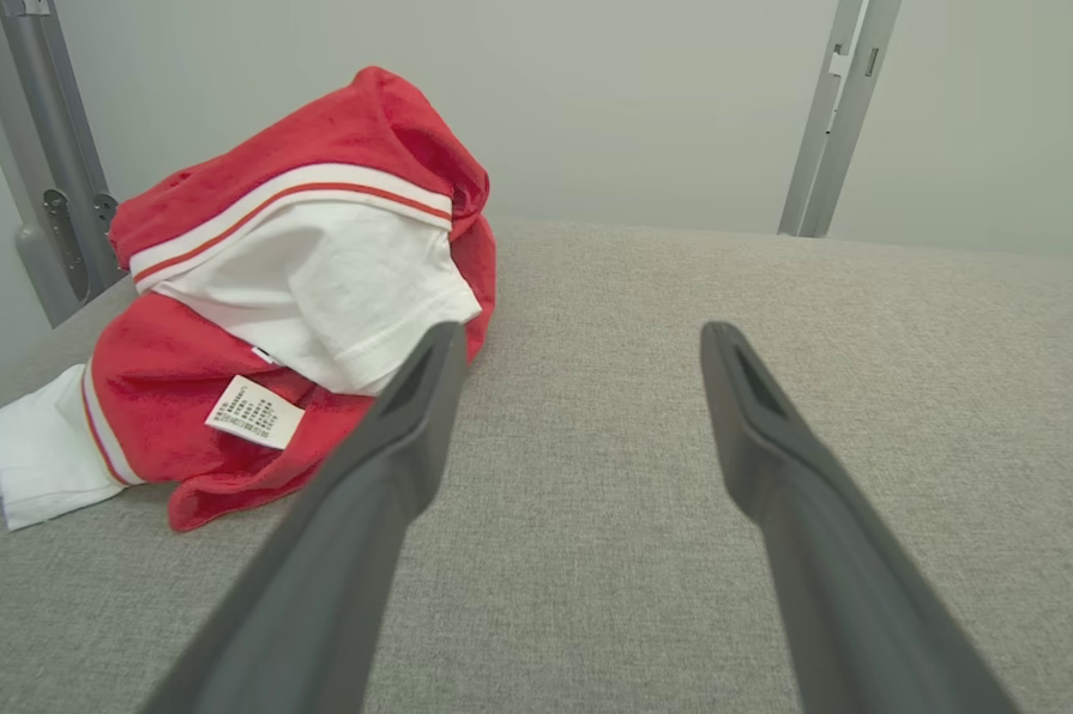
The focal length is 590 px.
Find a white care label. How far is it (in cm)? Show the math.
Pixel: (253, 412)
Opposite edges: (221, 398), (291, 435)
Size in the image = √((291 - 221)² + (435 - 398)²) = 79 px
Actual size ≈ 3.0 cm
Depth = focal length · actual size / size in the image = 590 · 3.0 / 79 = 22.4 cm
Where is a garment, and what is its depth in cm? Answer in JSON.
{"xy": [306, 247], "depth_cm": 23.5}
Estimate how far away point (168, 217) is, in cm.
25.3
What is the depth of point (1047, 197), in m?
0.803
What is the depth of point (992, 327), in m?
0.386
